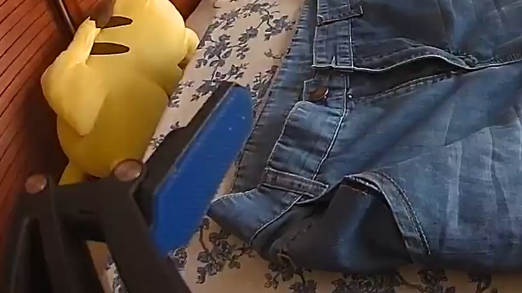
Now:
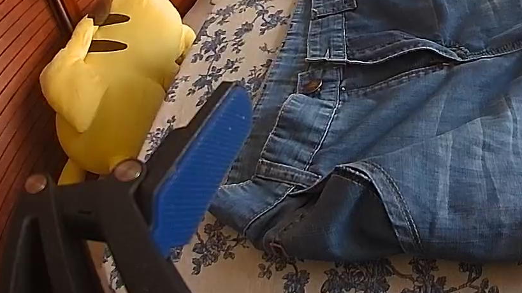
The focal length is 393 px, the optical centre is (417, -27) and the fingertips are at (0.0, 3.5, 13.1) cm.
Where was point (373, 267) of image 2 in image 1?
[382, 277]
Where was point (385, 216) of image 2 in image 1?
[395, 227]
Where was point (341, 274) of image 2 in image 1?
[349, 284]
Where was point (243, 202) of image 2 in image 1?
[249, 212]
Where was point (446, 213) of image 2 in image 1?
[456, 223]
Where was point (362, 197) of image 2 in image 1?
[371, 207]
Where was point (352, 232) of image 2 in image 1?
[362, 243]
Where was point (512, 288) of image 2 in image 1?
out of view
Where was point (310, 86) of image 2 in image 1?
[317, 93]
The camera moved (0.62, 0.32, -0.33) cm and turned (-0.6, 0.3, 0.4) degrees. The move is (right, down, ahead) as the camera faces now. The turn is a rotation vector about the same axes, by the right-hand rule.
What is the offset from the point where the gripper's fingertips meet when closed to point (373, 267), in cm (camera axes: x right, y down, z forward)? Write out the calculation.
Match in image 1: (382, 277)
Lens distortion: too large to triangulate
Depth by eye ≈ 20.3 cm
Right of the camera ≈ -2.9 cm
Down from the camera ≈ 19.2 cm
From the fingertips = (right, down, depth) - fingertips = (-2.9, 19.2, 20.3) - (0.0, 3.5, 13.1) = (-2.9, 15.7, 7.2) cm
Between the fingers? no
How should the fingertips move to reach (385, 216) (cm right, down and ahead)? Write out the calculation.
Match in image 1: (395, 227)
Lens distortion: too large to triangulate
Depth by eye ≈ 20.3 cm
Right of the camera ≈ -1.9 cm
Down from the camera ≈ 14.7 cm
From the fingertips = (right, down, depth) - fingertips = (-1.9, 14.7, 20.3) - (0.0, 3.5, 13.1) = (-1.9, 11.2, 7.2) cm
Between the fingers? no
